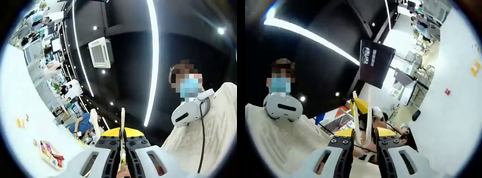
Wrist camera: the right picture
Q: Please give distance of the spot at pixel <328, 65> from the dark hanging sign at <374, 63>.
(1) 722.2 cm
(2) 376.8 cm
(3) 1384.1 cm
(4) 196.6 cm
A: (4)
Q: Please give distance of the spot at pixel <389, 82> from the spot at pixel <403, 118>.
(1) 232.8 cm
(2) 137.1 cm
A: (1)
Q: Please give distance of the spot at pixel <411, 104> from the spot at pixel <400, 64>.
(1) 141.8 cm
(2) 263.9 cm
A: (2)
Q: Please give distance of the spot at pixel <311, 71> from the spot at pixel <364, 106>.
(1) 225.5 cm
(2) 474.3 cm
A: (1)
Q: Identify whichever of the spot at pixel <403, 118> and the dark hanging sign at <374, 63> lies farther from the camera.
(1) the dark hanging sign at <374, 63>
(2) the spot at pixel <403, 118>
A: (2)
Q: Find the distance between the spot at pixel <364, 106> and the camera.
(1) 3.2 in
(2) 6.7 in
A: (2)
